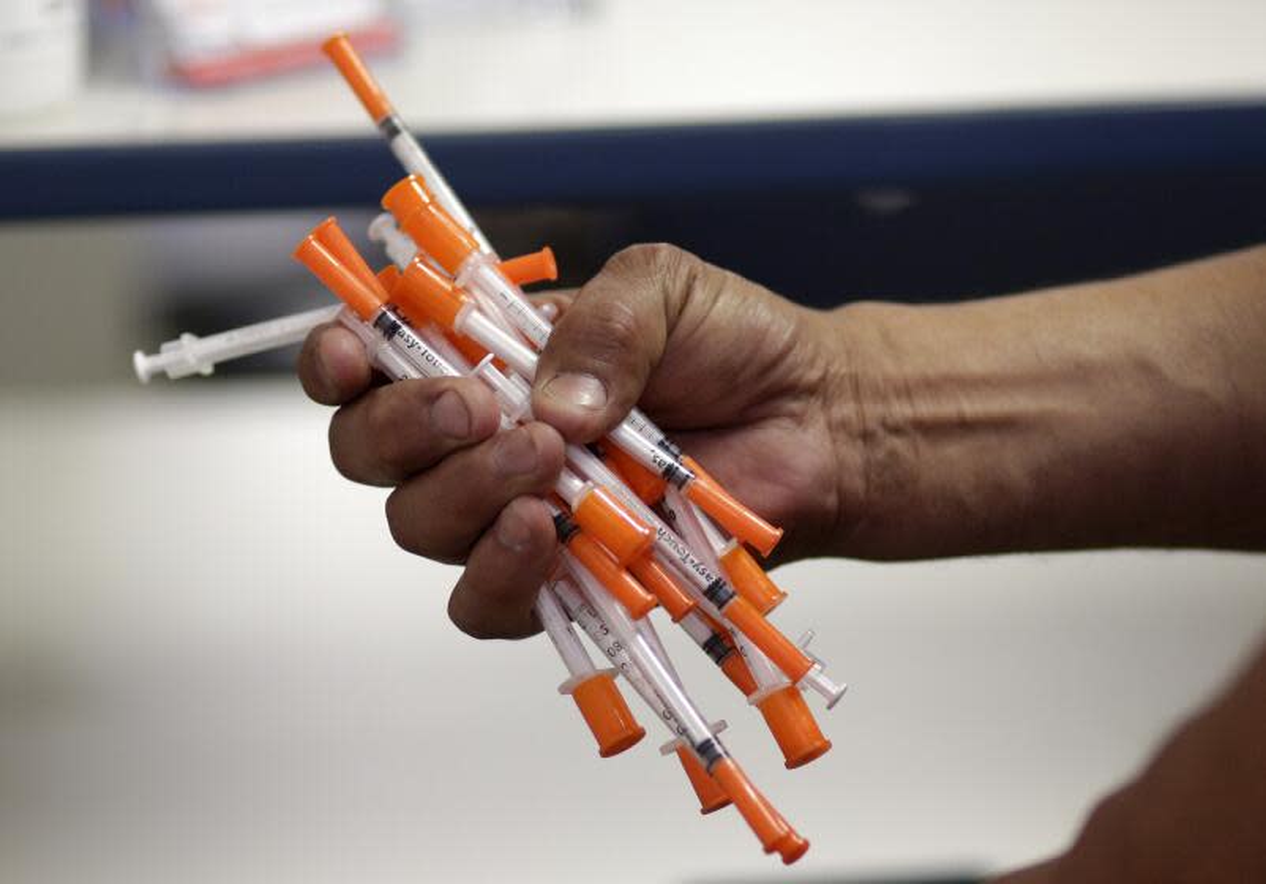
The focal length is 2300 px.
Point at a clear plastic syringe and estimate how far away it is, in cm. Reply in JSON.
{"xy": [434, 365], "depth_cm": 65.5}
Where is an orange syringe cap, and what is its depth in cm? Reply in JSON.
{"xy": [758, 812], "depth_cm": 58.4}
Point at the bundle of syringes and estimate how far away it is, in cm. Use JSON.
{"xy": [595, 496], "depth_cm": 62.6}
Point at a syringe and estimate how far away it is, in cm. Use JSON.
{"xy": [297, 324], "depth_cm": 66.5}
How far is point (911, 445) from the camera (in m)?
0.754
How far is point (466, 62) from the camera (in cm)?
87.1
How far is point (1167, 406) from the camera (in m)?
0.757
